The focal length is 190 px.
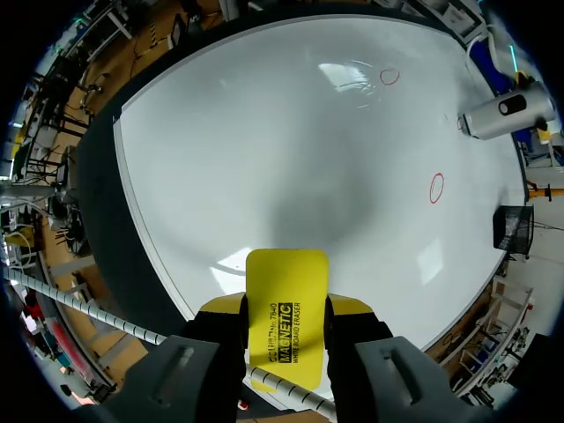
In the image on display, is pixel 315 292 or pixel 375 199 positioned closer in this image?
pixel 315 292

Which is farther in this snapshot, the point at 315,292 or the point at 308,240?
the point at 308,240

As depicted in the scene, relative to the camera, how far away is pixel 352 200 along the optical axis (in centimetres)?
17.6

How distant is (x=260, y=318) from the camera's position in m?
0.10

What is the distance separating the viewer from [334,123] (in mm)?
172

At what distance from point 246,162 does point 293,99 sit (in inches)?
3.39

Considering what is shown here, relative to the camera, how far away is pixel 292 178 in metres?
0.17

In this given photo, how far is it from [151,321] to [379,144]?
0.37 m

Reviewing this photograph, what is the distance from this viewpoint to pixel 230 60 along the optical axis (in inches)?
6.48

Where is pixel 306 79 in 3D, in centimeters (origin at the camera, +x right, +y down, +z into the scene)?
(2.2, -15.4, 16.8)

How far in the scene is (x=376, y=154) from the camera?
0.17m

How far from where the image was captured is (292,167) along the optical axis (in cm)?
17.3

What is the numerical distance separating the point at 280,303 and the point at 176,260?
141mm

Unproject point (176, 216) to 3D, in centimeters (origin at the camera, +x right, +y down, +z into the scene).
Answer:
(-11.6, 0.1, 17.2)

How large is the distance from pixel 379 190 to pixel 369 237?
5.0 centimetres

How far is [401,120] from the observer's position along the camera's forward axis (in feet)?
0.57

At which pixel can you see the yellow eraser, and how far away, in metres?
(286, 273), 0.099 metres
